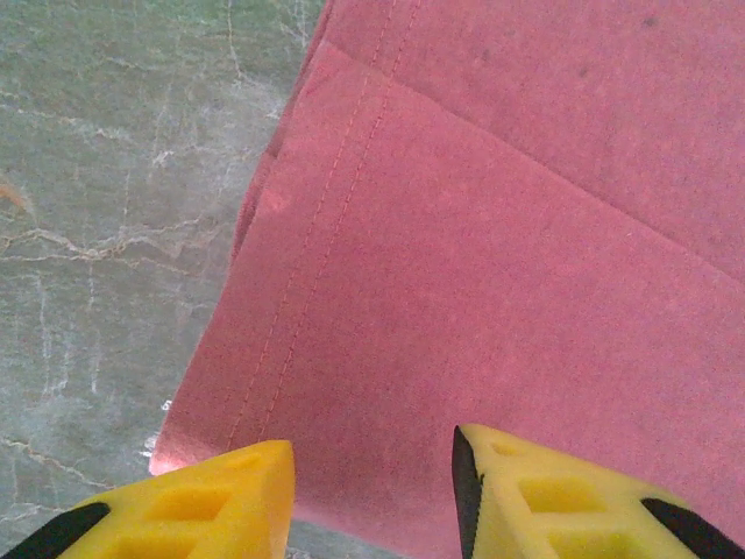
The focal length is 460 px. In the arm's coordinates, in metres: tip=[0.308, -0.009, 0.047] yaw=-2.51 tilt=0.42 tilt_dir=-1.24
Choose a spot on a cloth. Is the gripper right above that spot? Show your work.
Cloth: at (490, 232)
Where the gripper would land: (358, 402)
Error right in the image ≈ 0.039 m
Error up in the image ≈ 0.046 m
Image right, in the arm's axes = (cos(yaw), sin(yaw)) = (cos(-2.51), sin(-2.51)) = (-0.807, -0.590)
Image up, in the arm's axes = (-sin(yaw), cos(yaw)) = (0.590, -0.807)
Move = error right × image right + error up × image up = 0.039 × (-0.807, -0.590) + 0.046 × (0.590, -0.807) = (-0.004, -0.060) m
New position = tip + move = (0.308, -0.009) + (-0.004, -0.060) = (0.304, -0.069) m
Length of the move = √((-0.004)² + (-0.060)²) = 0.060 m
Lined up (within 0.02 m)? 0.060 ≥ 0.02, so no
